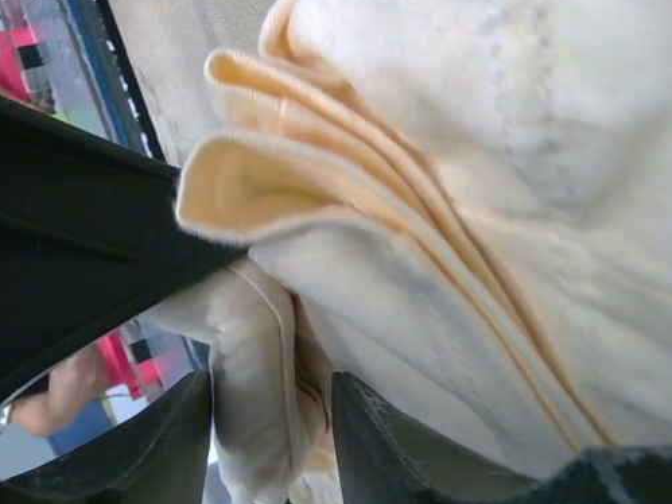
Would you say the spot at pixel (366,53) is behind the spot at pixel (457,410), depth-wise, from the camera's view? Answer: no
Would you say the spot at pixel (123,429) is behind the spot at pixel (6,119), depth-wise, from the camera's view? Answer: no
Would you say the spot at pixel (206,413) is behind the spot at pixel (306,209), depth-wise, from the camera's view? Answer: yes
